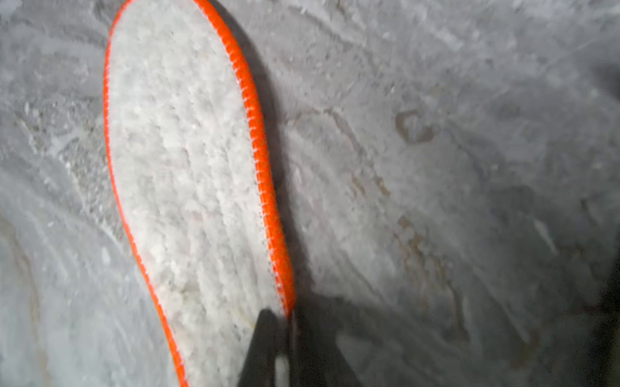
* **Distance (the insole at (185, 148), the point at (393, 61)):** 0.09 metres
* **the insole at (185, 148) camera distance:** 0.11 metres
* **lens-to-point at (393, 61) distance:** 0.11 metres
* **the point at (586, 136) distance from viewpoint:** 0.10 metres
